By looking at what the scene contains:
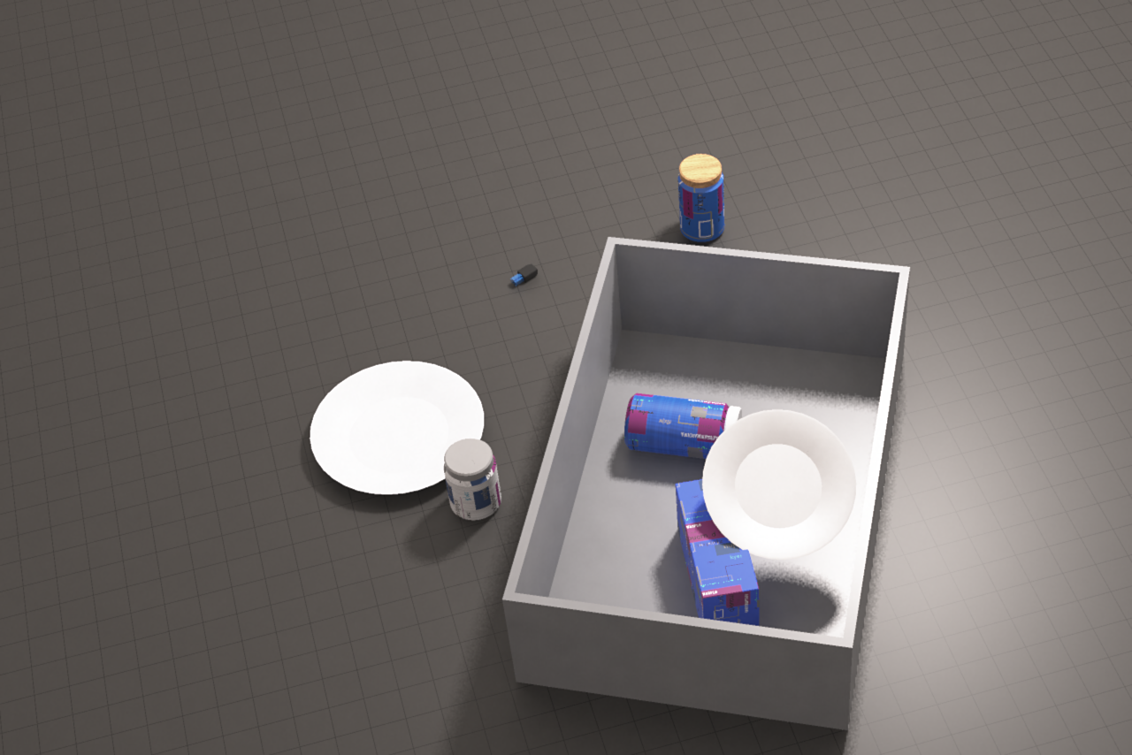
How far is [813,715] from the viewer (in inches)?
92.39

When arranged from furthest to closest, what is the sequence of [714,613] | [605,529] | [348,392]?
1. [348,392]
2. [605,529]
3. [714,613]

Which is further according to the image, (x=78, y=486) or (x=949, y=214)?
(x=949, y=214)

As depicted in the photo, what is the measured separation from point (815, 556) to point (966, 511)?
0.205 metres

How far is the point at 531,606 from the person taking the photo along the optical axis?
2.304 metres

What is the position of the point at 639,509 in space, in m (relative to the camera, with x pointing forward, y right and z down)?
(2.591, 0.095, 0.170)

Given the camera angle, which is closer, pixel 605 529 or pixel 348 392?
pixel 605 529

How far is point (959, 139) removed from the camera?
9.906 feet

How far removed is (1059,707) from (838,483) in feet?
1.204

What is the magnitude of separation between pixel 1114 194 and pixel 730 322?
0.625m

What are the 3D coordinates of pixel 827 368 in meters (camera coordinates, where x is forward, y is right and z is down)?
(2.729, 0.354, -0.013)

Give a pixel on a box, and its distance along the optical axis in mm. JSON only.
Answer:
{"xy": [715, 562], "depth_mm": 2411}

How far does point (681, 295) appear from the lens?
107.43 inches

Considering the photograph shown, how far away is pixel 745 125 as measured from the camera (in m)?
3.075

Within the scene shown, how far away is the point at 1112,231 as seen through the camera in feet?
9.404

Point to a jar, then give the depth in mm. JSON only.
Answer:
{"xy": [676, 424], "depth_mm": 2594}

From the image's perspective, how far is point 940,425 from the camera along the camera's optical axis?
265.1 cm

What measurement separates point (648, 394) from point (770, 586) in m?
0.310

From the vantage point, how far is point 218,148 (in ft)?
10.280
